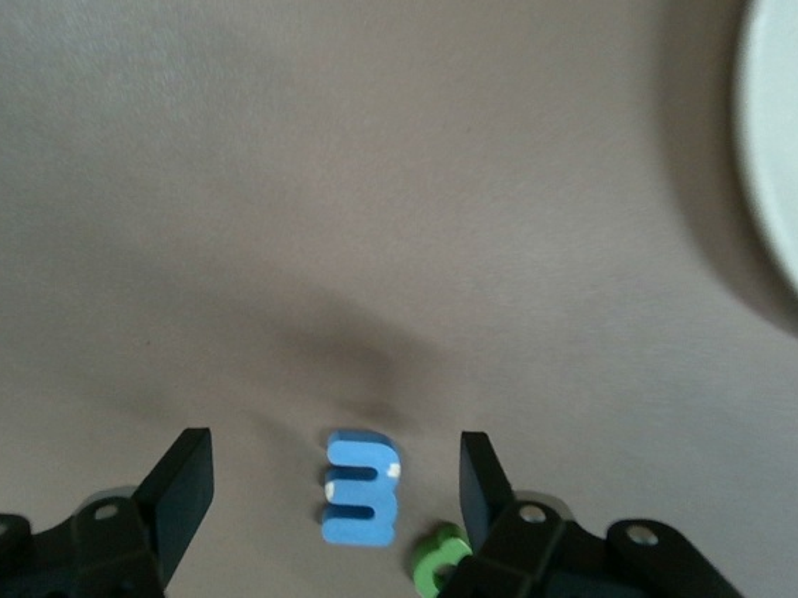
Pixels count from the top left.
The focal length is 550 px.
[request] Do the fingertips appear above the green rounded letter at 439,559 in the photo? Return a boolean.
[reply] True.
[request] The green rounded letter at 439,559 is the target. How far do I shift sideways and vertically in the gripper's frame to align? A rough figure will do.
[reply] The gripper should go 3 centimetres right and 4 centimetres down.
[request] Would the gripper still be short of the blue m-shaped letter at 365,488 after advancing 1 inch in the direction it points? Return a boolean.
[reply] False
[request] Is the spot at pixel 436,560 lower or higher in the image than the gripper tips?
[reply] In the image, the spot at pixel 436,560 appears lower than the gripper tips.
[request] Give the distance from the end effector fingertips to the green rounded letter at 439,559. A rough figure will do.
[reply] I estimate 5 centimetres.
